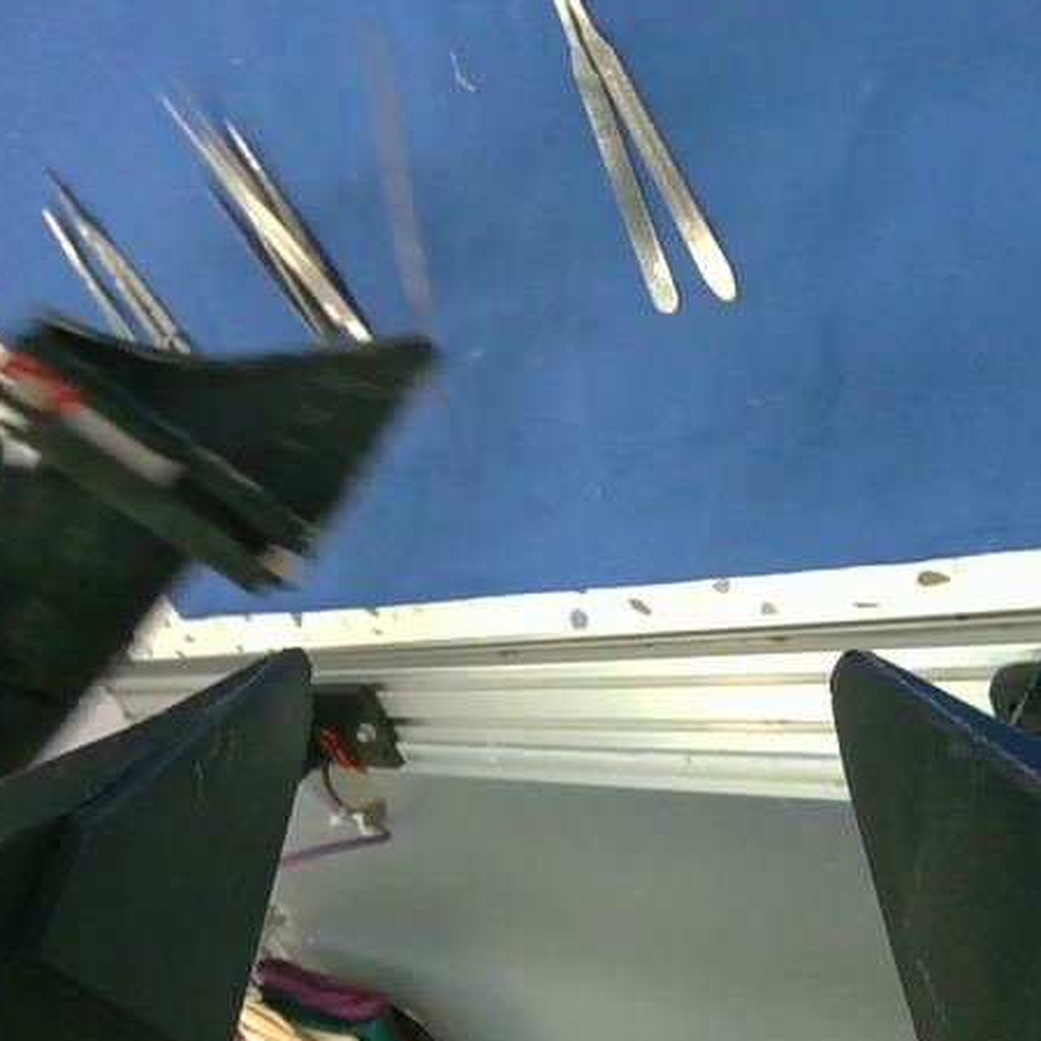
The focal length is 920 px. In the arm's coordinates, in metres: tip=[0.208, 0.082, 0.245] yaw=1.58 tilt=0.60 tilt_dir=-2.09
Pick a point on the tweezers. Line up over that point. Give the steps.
Tweezers: at (603, 86)
Spot straight below the gripper: (917, 287)
Error right in the picture: about -0.121 m
Error up in the picture: about 0.056 m
Picture right, in the arm's axes = (cos(yaw), sin(yaw)) = (cos(1.58), sin(1.58)) = (-0.009, 1.000)
Picture up, in the arm's axes = (-sin(yaw), cos(yaw)) = (-1.000, -0.009)
Move = error right * picture right + error up * picture up = -0.121 * (-0.009, 1.000) + 0.056 * (-1.000, -0.009) = (-0.055, -0.122) m
New position = tip + move = (0.208, 0.082) + (-0.055, -0.122) = (0.153, -0.040) m
Length of the move = sqrt((-0.055)^2 + (-0.122)^2) = 0.134 m
Lined up before moving (within 0.02 m)? 0.134 >= 0.02, so no
